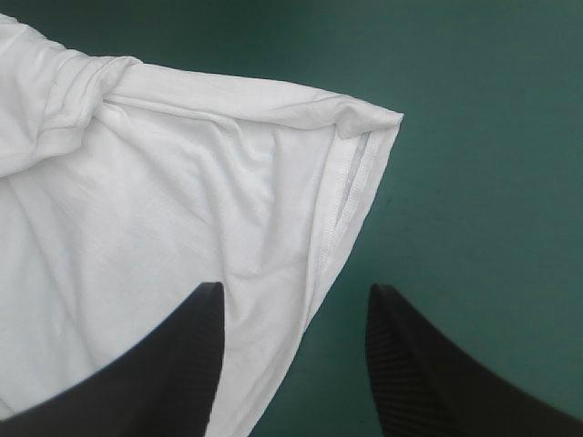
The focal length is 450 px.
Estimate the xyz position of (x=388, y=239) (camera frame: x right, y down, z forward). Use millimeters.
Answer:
(75, 32, 344)

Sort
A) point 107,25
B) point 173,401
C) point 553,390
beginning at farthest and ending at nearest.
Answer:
point 107,25
point 553,390
point 173,401

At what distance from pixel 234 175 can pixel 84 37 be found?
0.195 meters

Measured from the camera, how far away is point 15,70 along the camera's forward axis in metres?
0.403

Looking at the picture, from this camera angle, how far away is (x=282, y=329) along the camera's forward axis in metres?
0.335

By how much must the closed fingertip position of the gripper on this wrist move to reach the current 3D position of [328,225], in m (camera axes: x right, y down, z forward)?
(0.028, -0.011, 0.222)

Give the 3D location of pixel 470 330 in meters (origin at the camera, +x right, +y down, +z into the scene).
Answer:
(0.129, 0.096, 0.325)

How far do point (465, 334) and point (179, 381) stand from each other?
29.2 cm

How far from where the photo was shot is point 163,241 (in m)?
0.360

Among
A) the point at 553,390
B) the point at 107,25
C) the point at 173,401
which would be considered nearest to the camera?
the point at 173,401

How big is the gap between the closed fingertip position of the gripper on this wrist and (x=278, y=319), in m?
0.223

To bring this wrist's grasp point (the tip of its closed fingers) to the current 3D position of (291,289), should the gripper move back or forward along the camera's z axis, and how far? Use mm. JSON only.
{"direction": "forward", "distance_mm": 218}

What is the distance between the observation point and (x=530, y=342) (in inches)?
12.53

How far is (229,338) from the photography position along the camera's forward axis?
0.338 meters

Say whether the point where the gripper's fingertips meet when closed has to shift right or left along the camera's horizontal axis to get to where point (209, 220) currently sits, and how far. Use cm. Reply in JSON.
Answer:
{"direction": "left", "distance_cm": 6.6}

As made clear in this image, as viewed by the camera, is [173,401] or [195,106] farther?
[195,106]

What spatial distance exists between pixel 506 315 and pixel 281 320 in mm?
162

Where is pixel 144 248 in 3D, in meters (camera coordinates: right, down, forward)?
(-0.117, 0.041, 0.361)

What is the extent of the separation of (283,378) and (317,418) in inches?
1.46

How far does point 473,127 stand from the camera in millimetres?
350

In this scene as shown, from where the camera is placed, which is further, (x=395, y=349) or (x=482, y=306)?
(x=482, y=306)

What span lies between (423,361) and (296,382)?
27.7 cm

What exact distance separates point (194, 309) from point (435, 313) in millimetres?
269

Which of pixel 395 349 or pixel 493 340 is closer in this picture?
pixel 395 349

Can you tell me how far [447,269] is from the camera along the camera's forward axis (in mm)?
335

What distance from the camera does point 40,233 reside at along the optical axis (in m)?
0.376

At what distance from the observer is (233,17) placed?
0.393 metres
